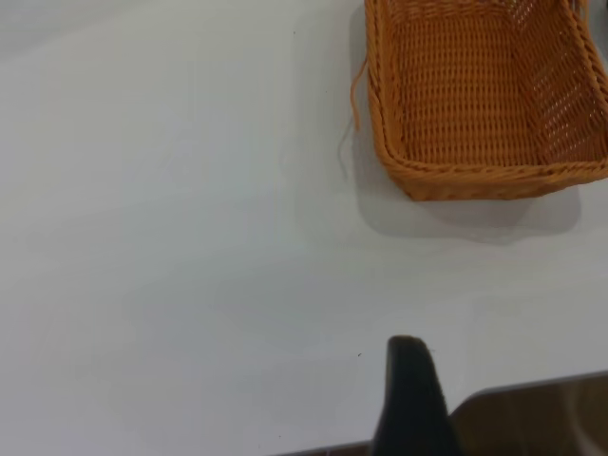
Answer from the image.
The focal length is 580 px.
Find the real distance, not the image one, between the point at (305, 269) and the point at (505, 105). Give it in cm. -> about 26.9cm
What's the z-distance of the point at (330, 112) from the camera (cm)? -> about 60.9cm
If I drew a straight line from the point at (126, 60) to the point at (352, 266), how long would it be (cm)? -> about 35.0cm
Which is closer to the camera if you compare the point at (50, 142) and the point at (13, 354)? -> the point at (13, 354)
